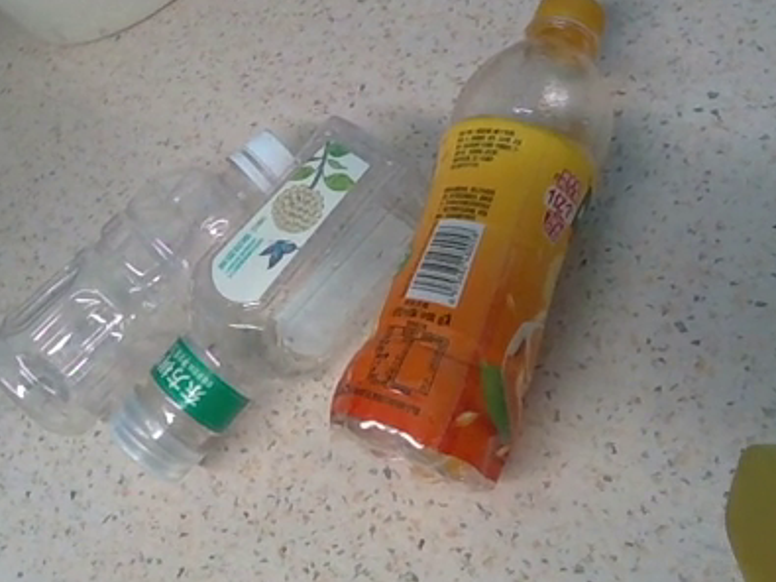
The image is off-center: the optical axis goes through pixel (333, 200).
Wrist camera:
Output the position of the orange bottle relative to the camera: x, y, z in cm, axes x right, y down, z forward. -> (5.2, 3.1, 25.8)
